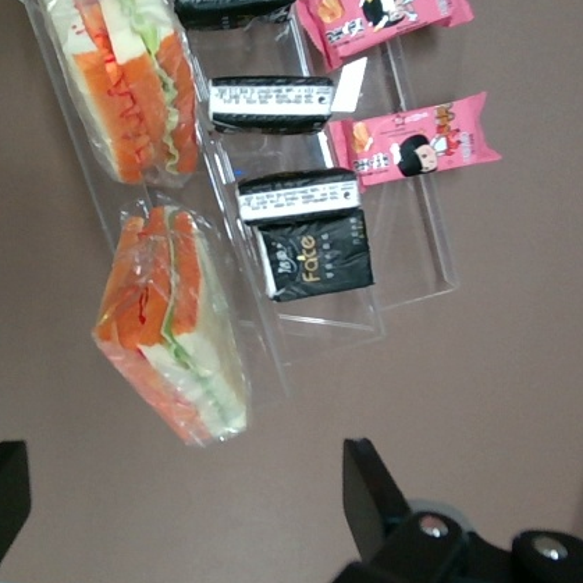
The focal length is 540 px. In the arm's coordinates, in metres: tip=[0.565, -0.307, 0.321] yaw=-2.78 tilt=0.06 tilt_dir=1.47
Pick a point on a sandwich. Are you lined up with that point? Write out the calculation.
Sandwich: at (169, 320)
Spot straight below the gripper: (208, 346)
Error right in the picture ~ -0.016 m
Error up in the picture ~ 0.014 m
Picture right, in the arm's axes = (cos(yaw), sin(yaw)) = (cos(-2.78), sin(-2.78)) = (-0.935, -0.354)
Picture up, in the arm's axes = (-sin(yaw), cos(yaw)) = (0.354, -0.935)
Move = error right * picture right + error up * picture up = -0.016 * (-0.935, -0.354) + 0.014 * (0.354, -0.935) = (0.020, -0.007) m
Target = tip + move = (0.565, -0.307) + (0.020, -0.007) = (0.585, -0.314) m
Distance to move = sqrt(0.020**2 + (-0.007)**2) = 0.021 m
Lined up (within 0.02 m)? 0.021 >= 0.02, so no
